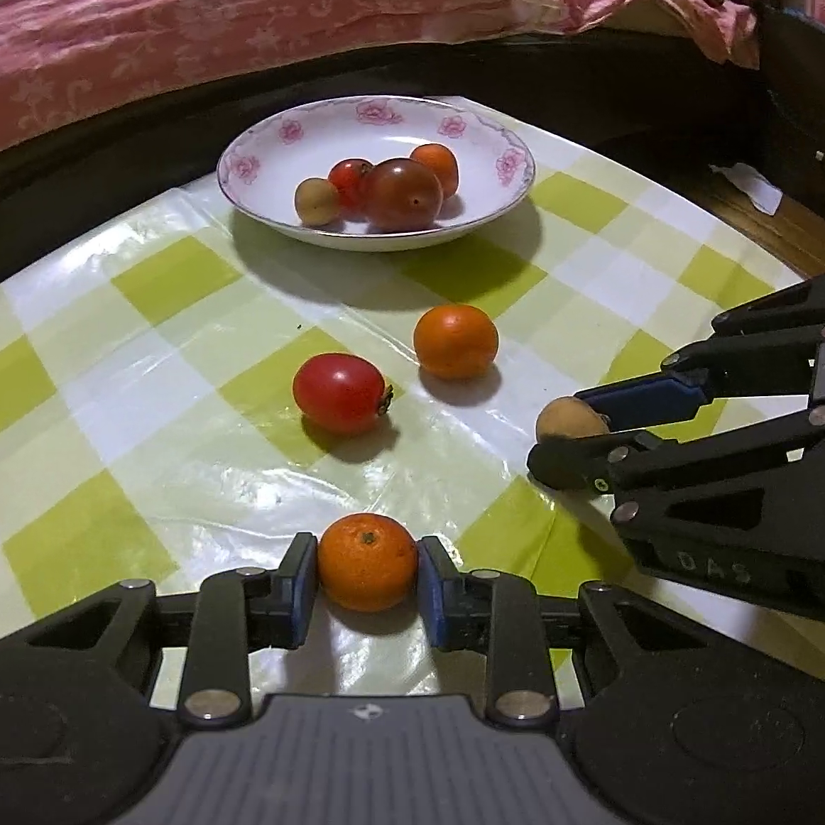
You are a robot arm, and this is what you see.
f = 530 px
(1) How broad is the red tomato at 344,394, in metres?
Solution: Approx. 0.034 m.
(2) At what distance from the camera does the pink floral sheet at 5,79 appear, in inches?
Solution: Approx. 7.9 in.
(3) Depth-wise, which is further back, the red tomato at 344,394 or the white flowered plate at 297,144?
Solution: The white flowered plate.
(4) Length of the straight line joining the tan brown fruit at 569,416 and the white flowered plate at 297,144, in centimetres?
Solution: Approx. 26.0 cm.
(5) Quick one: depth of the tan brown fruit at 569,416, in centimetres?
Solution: Approx. 17.2 cm.
